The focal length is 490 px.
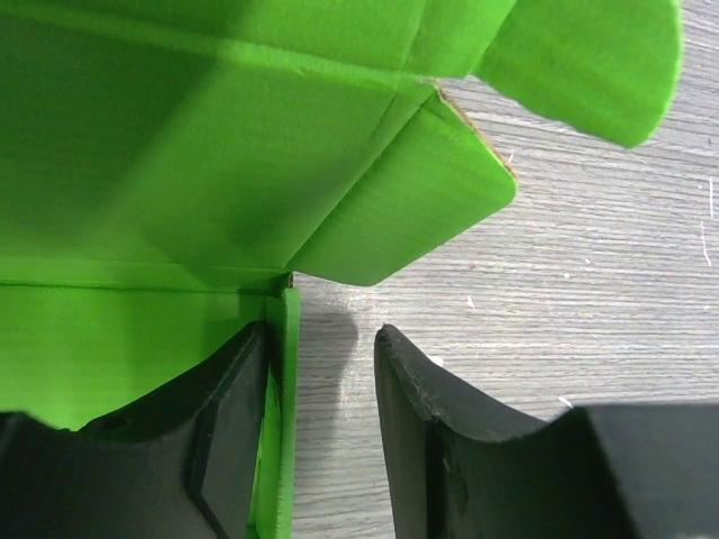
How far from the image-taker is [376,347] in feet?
0.459

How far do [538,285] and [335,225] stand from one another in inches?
4.70

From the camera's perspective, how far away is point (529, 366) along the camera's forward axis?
0.191 metres

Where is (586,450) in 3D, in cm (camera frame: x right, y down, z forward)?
(1.7, 1.3, 3.7)

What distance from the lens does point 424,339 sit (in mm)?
174

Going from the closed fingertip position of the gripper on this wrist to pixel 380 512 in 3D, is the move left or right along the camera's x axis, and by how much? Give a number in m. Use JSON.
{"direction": "right", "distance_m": 0.020}

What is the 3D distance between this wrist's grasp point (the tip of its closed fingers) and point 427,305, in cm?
4.5

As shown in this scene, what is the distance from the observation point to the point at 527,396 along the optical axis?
0.191 m

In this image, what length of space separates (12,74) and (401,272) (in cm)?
13.2

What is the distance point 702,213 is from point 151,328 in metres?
0.232

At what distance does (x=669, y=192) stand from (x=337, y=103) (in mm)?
203

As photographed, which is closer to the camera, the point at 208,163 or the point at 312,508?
the point at 208,163

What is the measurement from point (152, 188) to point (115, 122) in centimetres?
1.8

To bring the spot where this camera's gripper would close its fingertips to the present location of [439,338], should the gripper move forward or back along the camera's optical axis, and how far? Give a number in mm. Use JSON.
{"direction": "forward", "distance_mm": 28}

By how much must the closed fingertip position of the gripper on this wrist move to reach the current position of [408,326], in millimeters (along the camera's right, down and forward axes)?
(30, 0, 23)

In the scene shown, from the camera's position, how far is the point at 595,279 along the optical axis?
20.2cm

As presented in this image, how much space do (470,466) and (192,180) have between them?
59mm

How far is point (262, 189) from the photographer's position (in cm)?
8.3

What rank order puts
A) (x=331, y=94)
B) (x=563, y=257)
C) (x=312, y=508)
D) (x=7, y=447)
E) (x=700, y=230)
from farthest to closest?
(x=700, y=230) > (x=563, y=257) > (x=312, y=508) > (x=331, y=94) > (x=7, y=447)

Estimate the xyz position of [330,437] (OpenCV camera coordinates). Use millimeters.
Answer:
(-10, 57, 162)

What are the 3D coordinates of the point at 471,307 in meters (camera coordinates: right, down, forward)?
(0.041, 0.014, 0.181)

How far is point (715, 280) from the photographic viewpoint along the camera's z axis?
0.742ft

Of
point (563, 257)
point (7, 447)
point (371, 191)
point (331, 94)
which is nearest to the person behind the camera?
point (7, 447)

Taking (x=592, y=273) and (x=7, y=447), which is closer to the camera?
(x=7, y=447)

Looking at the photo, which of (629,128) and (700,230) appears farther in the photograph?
(700,230)

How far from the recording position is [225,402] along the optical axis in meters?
0.088

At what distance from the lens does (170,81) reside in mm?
58
